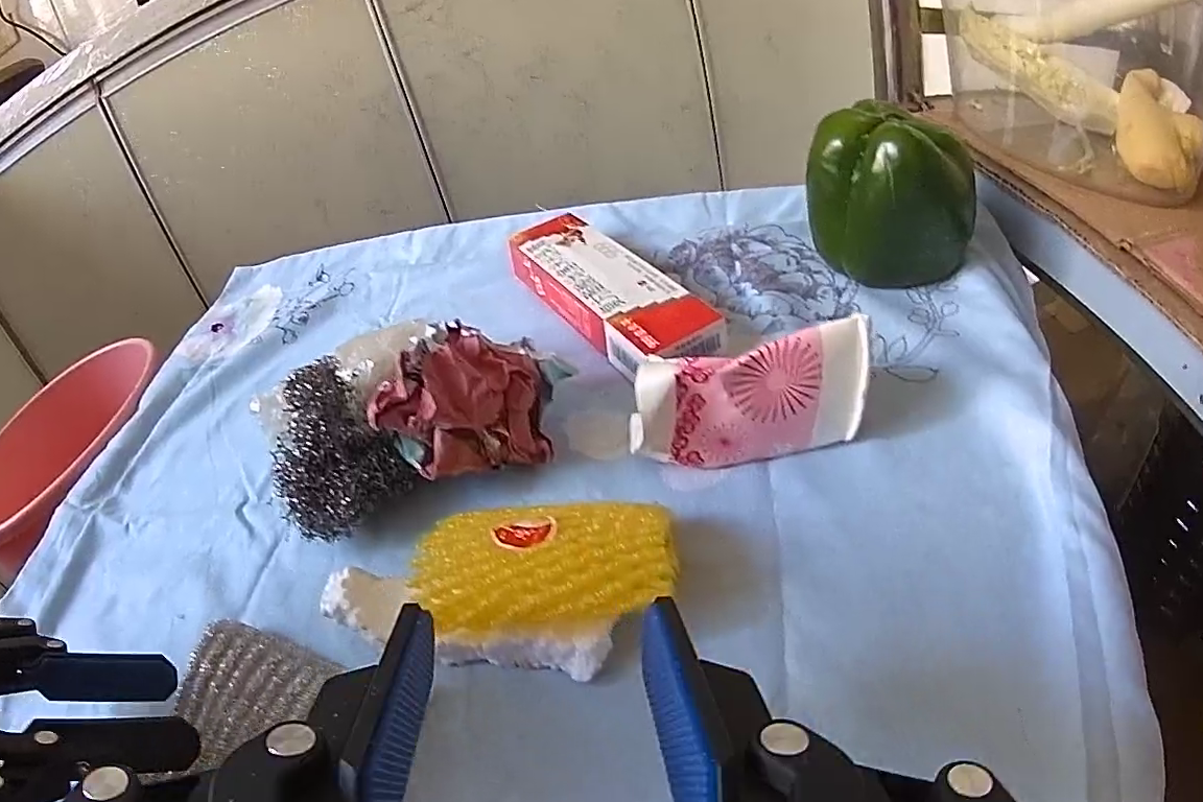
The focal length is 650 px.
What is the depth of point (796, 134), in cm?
81.7
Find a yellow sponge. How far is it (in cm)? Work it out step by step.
Position in the image: (553, 567)
Opposite edges: (409, 581), (674, 556)
Apparent size = √((674 - 409)² + (581 - 556)²) = 266 px
Actual size ≈ 8.2 cm
Distance from the camera = focal length · actual size / apparent size = 650 · 8.2 / 266 = 20.0 cm
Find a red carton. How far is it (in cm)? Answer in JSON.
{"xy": [617, 299], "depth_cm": 28.0}
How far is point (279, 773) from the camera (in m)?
0.068
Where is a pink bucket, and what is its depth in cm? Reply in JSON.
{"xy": [43, 449], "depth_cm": 46.5}
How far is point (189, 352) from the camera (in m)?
0.403
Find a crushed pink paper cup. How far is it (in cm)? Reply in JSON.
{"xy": [792, 393], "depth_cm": 20.5}
